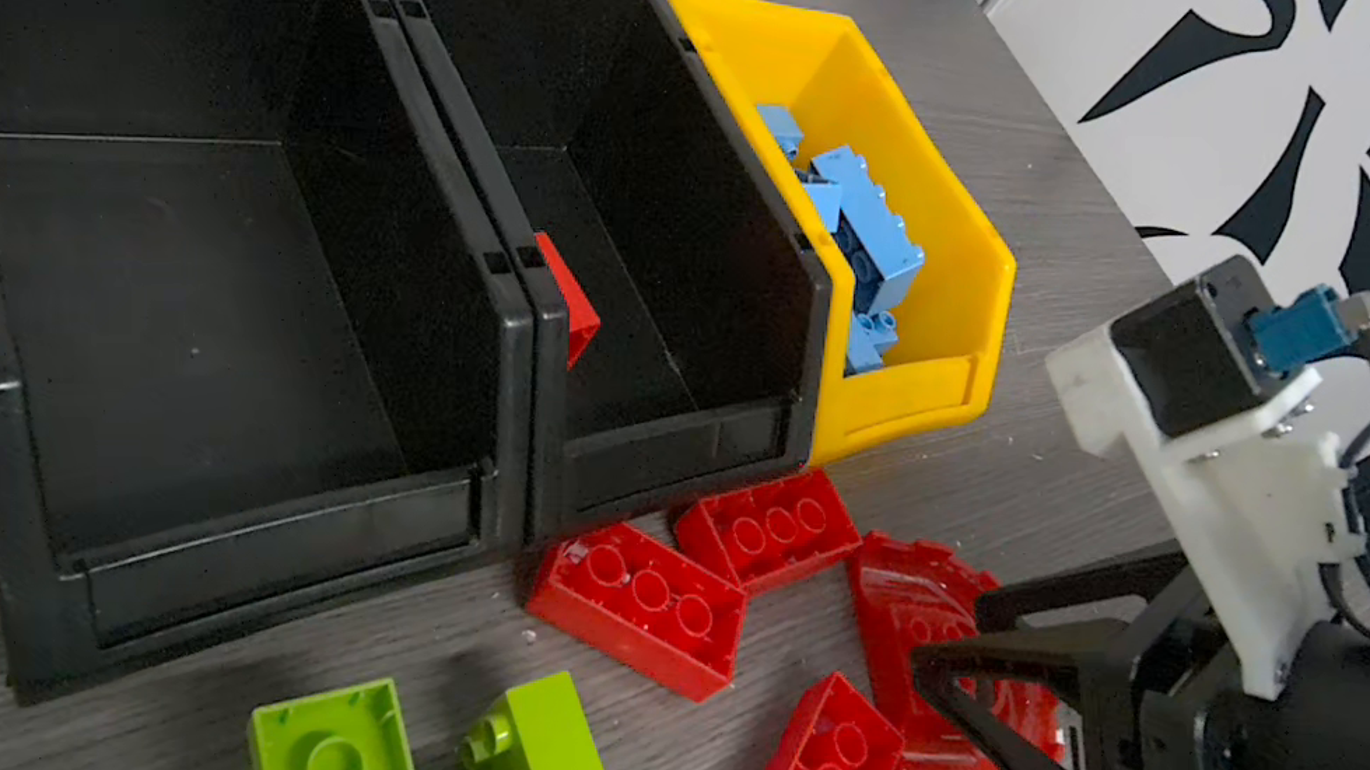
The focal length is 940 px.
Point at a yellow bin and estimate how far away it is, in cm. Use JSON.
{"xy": [788, 56], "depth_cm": 43.4}
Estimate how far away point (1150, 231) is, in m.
0.770
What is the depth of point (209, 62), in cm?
30.1
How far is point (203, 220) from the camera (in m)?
0.305
